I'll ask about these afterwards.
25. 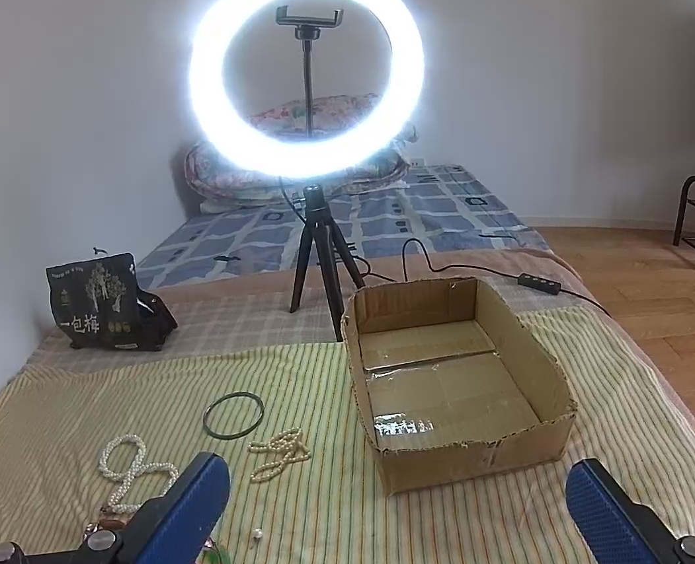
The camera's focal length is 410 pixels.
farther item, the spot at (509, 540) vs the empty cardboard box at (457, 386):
the empty cardboard box at (457, 386)
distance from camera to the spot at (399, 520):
27.2 cm
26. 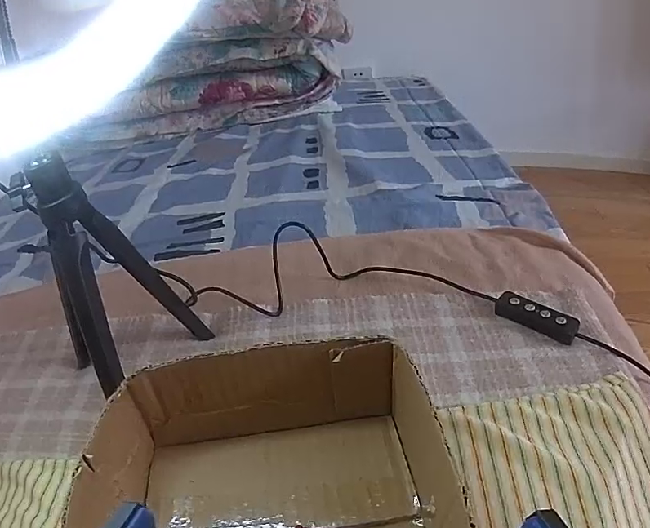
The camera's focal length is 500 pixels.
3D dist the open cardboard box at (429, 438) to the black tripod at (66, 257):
23.3 cm
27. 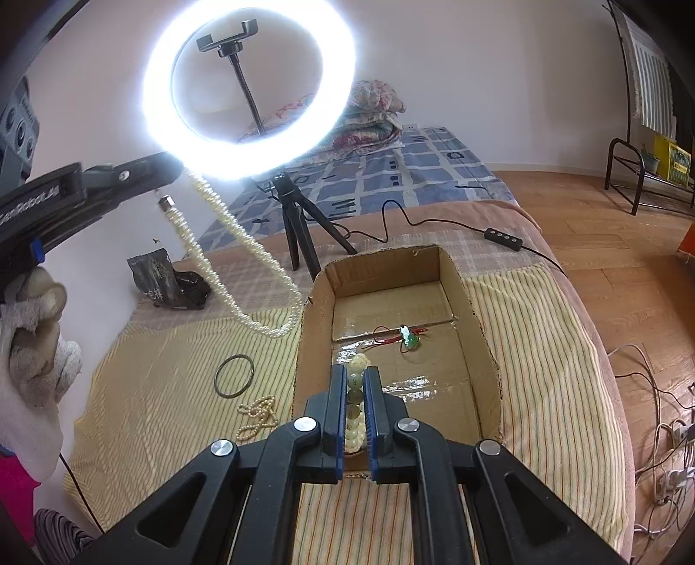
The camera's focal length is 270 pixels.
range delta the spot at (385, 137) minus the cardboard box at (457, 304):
65.1 cm
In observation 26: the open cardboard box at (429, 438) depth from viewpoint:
22.4 cm
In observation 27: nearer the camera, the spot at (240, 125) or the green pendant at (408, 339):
the green pendant at (408, 339)
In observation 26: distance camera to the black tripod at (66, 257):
28.0 cm
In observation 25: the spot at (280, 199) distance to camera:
130.9 cm
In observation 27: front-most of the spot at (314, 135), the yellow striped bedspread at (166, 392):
the spot at (314, 135)
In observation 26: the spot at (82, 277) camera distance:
28.2 cm
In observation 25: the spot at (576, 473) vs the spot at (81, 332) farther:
the spot at (81, 332)
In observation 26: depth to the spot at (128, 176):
85.0 cm
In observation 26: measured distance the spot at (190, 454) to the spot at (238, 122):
87.8 cm
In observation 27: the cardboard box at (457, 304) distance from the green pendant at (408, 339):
7.0 cm
